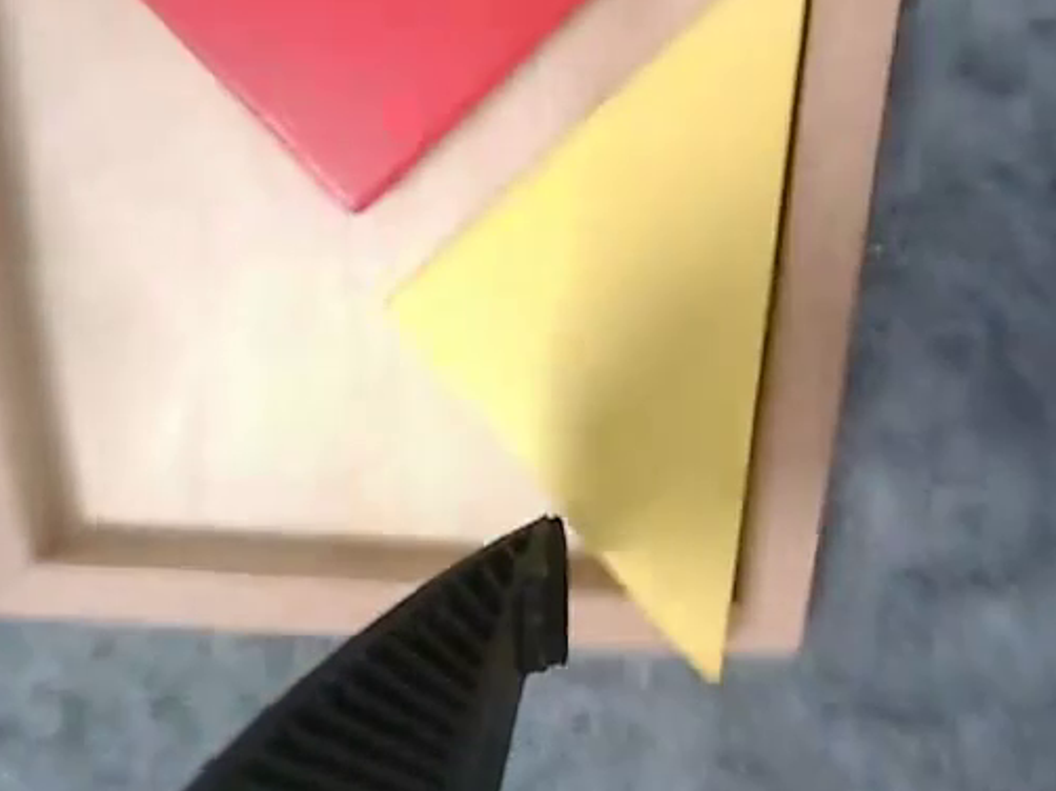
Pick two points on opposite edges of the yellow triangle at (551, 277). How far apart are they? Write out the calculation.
Actual size ≈ 4.4 cm
Edge pixels: (432, 263), (766, 305)
Apparent size = √((766 - 432)² + (305 - 263)²) = 337 px
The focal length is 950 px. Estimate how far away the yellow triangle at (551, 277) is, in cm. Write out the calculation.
Depth = focal length × actual size / apparent size = 950 × 4.4 / 337 = 12.4 cm
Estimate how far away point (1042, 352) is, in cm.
13.3
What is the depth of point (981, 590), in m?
0.15
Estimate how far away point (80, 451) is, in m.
0.14
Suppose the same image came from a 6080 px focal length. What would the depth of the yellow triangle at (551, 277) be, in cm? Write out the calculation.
Depth = focal length × actual size / apparent size = 6080 × 4.4 / 337 = 79.4 cm
